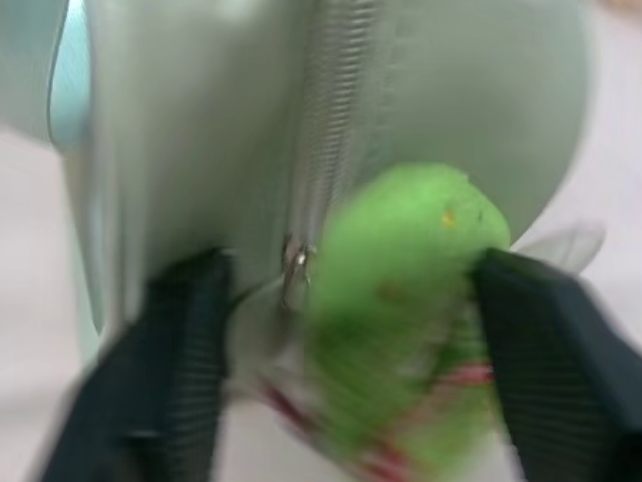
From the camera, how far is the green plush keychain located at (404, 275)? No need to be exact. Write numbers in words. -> Ninety-six millimetres.
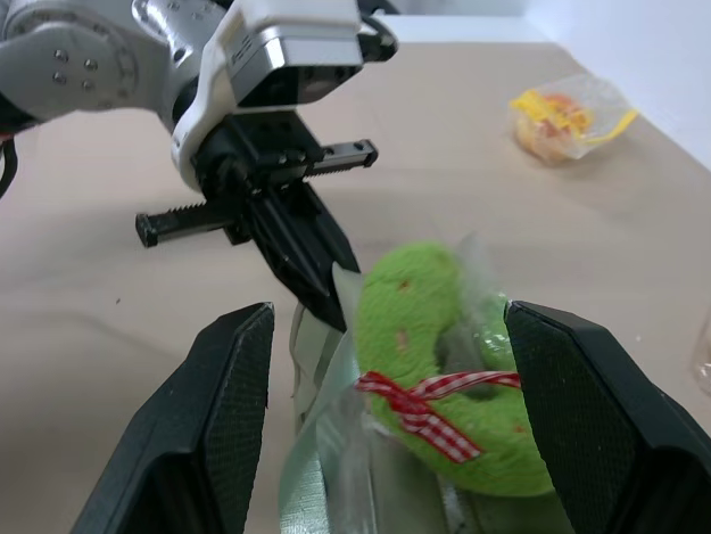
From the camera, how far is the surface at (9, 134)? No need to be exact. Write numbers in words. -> Two hundred twenty-three millimetres.
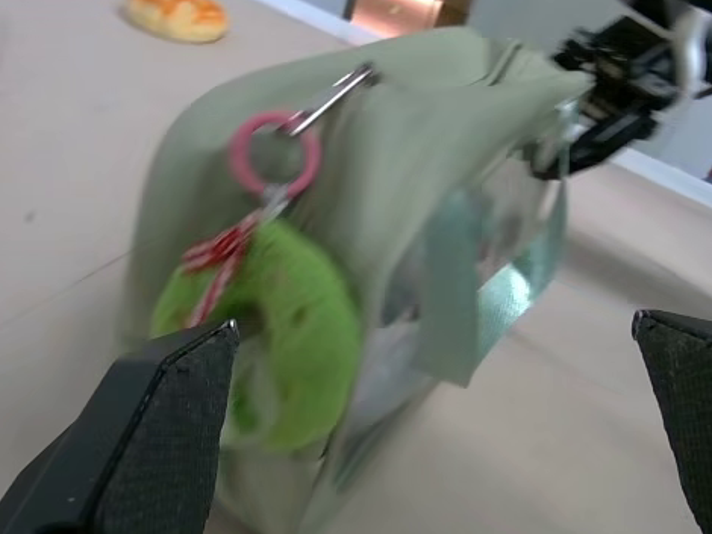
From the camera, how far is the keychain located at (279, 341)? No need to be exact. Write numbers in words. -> One hundred thirty-five millimetres.
